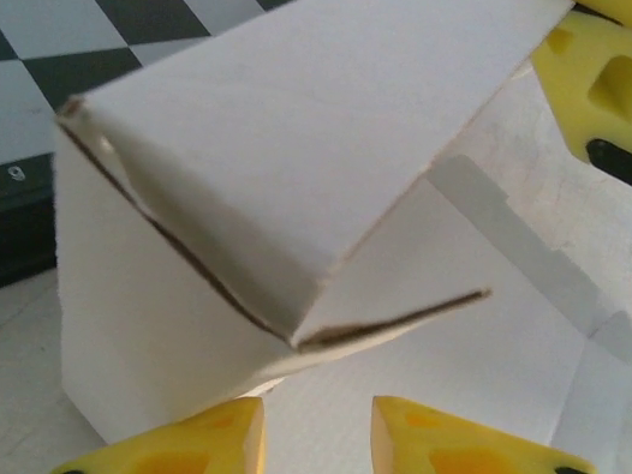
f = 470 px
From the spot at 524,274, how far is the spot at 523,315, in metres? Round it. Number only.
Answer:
0.03
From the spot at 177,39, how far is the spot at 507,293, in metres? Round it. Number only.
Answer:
0.21
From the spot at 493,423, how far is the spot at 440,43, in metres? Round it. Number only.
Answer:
0.19
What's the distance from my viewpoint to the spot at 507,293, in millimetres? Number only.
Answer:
258
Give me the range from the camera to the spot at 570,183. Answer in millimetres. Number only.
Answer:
352
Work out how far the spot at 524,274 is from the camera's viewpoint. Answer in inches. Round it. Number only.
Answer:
11
